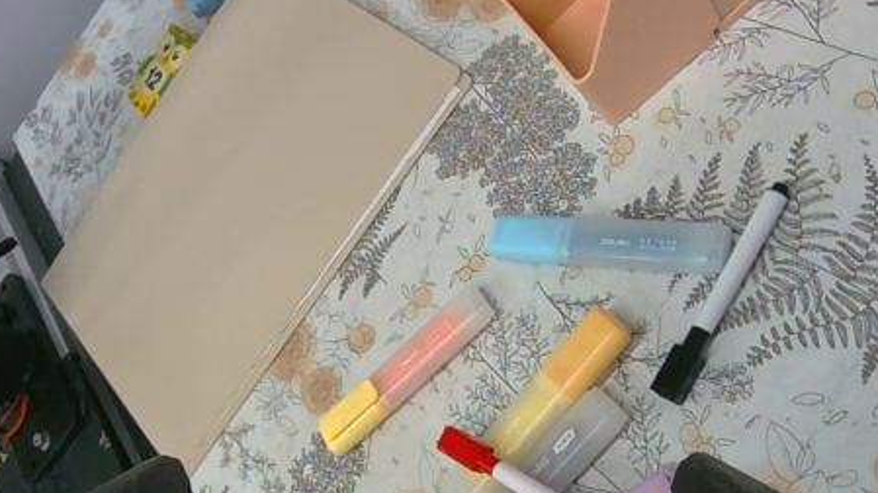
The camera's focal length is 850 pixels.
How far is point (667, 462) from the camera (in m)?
0.366
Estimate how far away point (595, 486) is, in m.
0.381
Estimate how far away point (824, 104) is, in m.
0.368
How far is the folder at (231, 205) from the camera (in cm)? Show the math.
Actual span: about 30.5 cm
Opposite edges: (108, 378), (367, 15)
Span in the image = sqrt((367 - 108)^2 + (378 - 15)^2) = 446 px
Depth = focal length * actual span / span in the image = 850 * 30.5 / 446 = 58.1 cm
